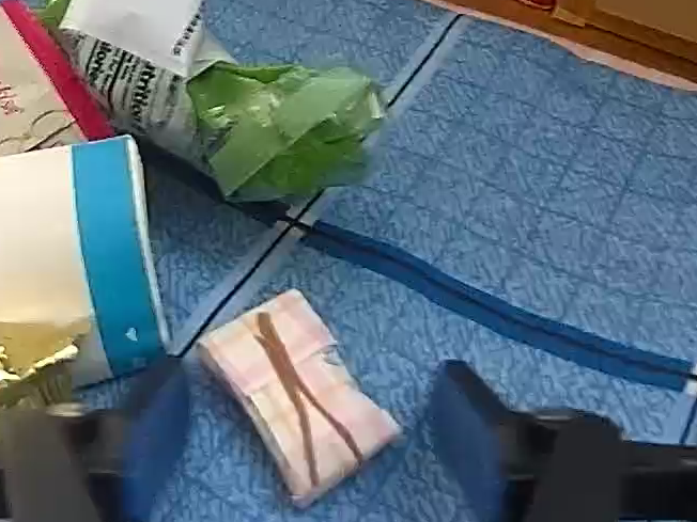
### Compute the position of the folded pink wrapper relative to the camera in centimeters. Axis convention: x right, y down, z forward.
(-0.5, 4.4, 15.5)

